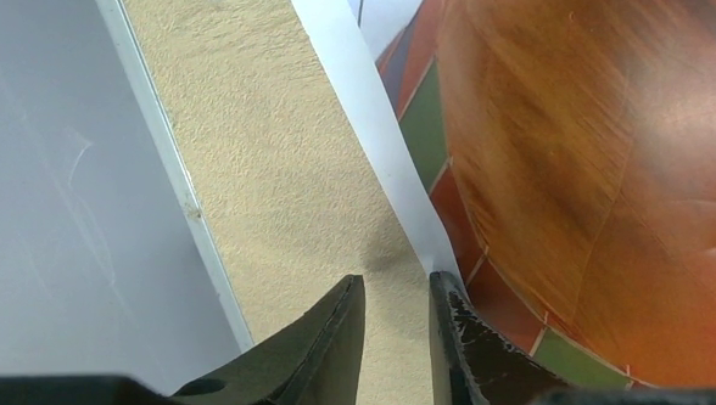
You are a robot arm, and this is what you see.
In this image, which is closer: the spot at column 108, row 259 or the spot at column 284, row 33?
spot at column 284, row 33
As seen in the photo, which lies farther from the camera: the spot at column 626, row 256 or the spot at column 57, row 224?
spot at column 57, row 224
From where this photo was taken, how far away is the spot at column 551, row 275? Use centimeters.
14
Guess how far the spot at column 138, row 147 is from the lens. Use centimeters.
21
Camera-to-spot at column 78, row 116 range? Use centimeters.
19
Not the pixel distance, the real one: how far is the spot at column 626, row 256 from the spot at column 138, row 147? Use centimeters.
18
